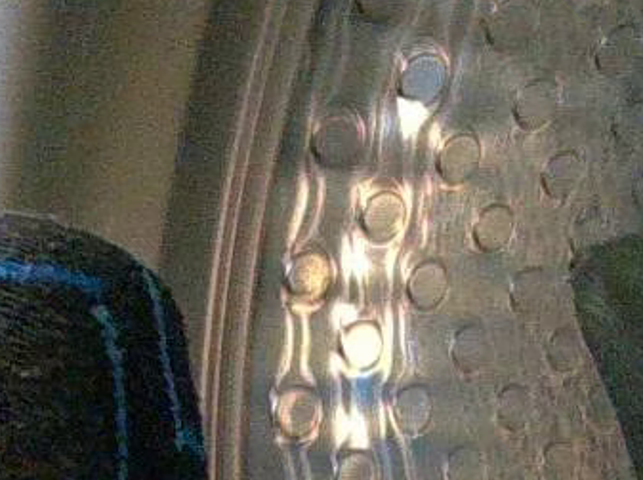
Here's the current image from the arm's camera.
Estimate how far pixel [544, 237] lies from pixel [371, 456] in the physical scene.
12.8 centimeters
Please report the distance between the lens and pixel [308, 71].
27.9 centimeters
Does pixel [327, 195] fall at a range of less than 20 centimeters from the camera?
nope
